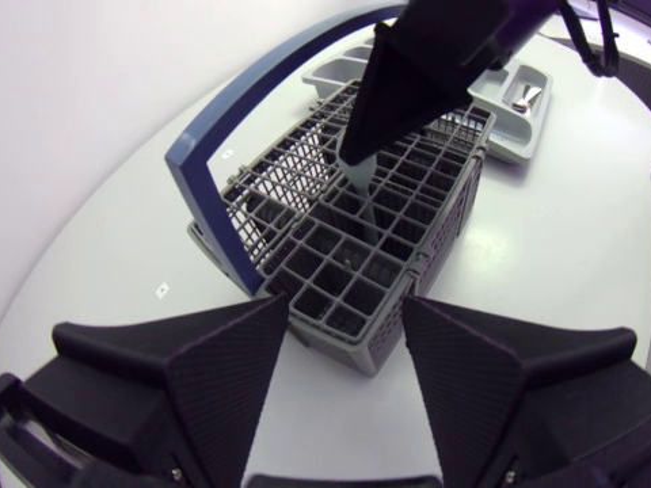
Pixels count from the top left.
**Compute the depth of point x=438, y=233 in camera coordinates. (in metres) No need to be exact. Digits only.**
0.17

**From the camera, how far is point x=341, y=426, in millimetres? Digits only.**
218

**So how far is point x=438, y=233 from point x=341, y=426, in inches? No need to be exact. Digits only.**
7

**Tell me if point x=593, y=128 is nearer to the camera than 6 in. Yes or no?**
No

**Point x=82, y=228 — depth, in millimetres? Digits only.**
446

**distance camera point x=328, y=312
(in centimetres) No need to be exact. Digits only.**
15

